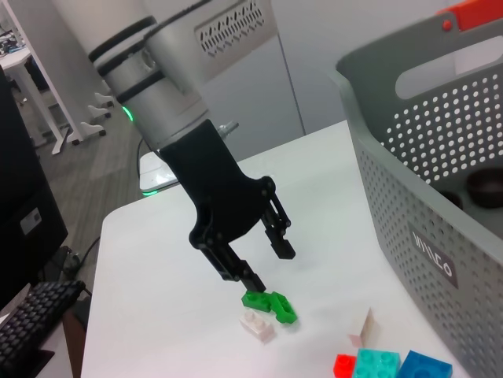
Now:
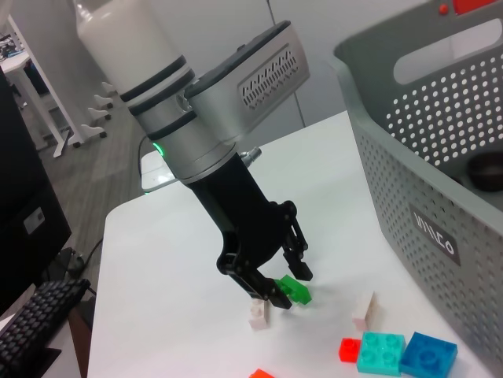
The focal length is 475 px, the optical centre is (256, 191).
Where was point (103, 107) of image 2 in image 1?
[103, 105]
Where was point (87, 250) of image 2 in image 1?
[83, 248]
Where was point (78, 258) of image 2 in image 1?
[74, 257]
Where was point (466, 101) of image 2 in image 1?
[467, 117]
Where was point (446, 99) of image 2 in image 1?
[447, 115]
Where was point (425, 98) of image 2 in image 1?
[426, 113]
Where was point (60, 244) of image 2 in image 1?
[56, 245]
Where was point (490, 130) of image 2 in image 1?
[491, 146]
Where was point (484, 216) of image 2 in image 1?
[483, 244]
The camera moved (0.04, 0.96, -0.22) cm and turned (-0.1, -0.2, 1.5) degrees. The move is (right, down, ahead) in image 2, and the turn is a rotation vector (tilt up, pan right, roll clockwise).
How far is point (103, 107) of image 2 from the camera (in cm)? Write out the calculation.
Same point in image 1: (103, 105)
Lens distortion: small
With the camera's turn undone = (103, 105) rotated by (0.1, 0.2, -1.5) degrees = (103, 108)
Disparity in y = 108 - 107 = 1 px, too small to triangulate
Depth ≈ 373.7 cm
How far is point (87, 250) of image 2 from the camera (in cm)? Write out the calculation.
Same point in image 1: (83, 248)
Lens distortion: small
With the camera's turn undone = (83, 248) rotated by (0.1, 0.2, -1.5) degrees = (86, 252)
Disparity in y = 252 - 250 = 2 px, too small to triangulate
Depth ≈ 207.6 cm
